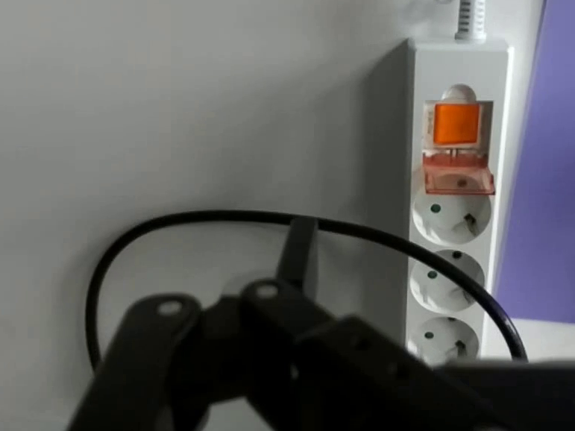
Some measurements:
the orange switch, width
2.2 cm.

